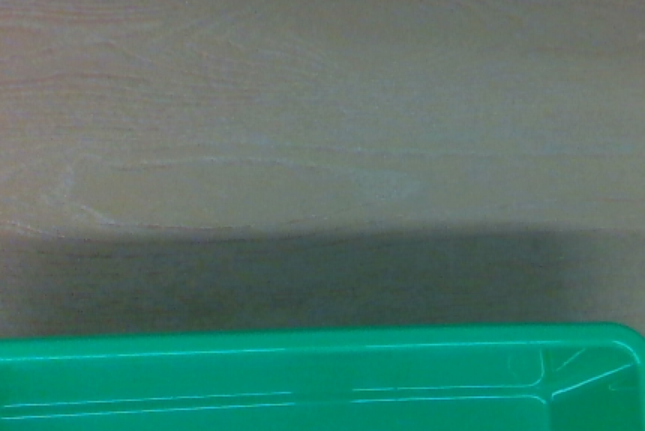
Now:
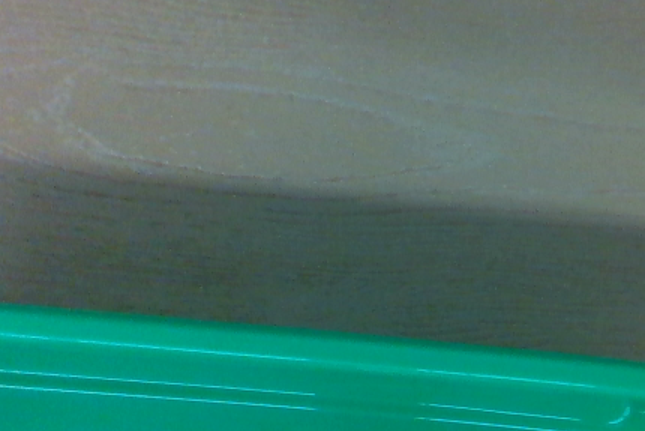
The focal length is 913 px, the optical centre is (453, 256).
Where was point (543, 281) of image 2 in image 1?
[466, 282]
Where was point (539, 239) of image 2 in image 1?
[458, 249]
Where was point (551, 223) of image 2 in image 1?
[466, 235]
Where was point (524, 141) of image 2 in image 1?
[437, 175]
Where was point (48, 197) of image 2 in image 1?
[64, 263]
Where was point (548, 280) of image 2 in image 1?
[469, 280]
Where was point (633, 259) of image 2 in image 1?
[533, 256]
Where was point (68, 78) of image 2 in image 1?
[69, 167]
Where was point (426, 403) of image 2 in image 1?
[385, 388]
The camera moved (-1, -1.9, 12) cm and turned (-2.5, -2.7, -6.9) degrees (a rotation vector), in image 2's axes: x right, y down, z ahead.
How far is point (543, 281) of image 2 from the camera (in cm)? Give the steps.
In image 1: (466, 282)
Lens distortion: small
Without the rotation = (466, 282) rotated by (2.5, 2.7, 6.9) degrees = (508, 246)
Disparity in x = 508 - 543 = -35 px
Pixels from centre = 508 - 453 = 55 px
Depth = (focal length · move right - pixels from centre · move ahead) / disparity = (913 · (-1) - 55 · 12) / (-35) = (-913 - 660) / (-35) = -1573 / (-35) = 44.9 cm
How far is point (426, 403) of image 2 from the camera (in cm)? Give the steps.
In image 1: (385, 388)
Lens distortion: small
Without the rotation = (385, 388) rotated by (2.5, 2.7, 6.9) degrees = (415, 341)
Disparity in y = 341 - 403 = -62 px
Pixels from centre = 341 - 256 = 85 px
Depth = (focal length · move down - pixels from centre · move ahead) / disparity = (913 · (-1.9) - 85 · 12) / (-62) = (-1734.7 - 1020) / (-62) = -2754.7 / (-62) = 44.4 cm
